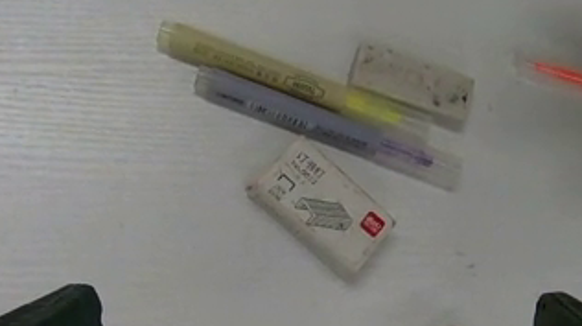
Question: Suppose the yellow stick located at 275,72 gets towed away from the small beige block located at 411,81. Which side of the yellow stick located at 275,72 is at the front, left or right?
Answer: left

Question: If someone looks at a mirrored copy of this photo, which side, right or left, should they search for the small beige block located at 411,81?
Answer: left

